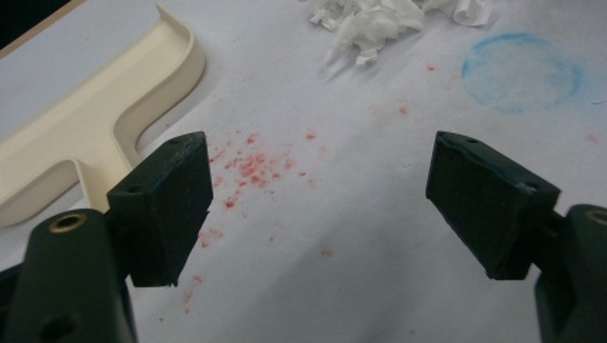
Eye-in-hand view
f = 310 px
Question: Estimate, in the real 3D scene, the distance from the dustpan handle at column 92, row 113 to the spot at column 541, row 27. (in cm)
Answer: 27.3

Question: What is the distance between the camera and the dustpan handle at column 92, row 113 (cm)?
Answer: 21.7

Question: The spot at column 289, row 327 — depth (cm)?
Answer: 11.4

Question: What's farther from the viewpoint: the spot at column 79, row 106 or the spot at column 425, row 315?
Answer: spot at column 79, row 106

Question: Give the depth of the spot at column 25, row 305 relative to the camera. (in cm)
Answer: 5.0

